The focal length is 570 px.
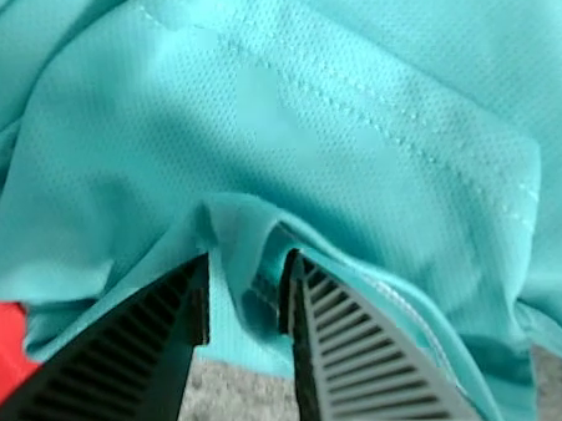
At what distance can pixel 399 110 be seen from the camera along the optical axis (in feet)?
0.427

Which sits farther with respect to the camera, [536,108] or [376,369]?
[536,108]

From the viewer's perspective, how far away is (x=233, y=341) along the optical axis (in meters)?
0.142

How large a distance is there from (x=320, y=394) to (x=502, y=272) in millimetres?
73

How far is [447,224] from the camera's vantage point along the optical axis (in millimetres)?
139

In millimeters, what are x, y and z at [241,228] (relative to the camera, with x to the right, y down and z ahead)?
(-9, 4, 127)

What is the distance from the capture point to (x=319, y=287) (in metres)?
0.116

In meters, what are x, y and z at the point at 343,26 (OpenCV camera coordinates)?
(0.014, -0.041, 0.126)

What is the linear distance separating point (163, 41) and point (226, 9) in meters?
0.016

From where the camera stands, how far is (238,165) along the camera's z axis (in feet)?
0.423

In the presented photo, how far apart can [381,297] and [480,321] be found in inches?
1.06

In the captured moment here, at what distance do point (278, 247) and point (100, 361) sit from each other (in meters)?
0.051

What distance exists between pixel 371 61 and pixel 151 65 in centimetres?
4.9

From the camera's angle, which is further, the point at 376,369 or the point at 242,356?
the point at 242,356

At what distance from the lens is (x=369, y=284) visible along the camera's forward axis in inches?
5.35

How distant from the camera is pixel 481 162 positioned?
0.137m

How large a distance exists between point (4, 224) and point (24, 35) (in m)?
0.043

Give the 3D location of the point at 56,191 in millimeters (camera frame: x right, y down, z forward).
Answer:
(-51, -4, 125)

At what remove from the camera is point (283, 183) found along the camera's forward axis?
0.430 ft

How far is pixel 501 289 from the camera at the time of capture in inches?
5.64
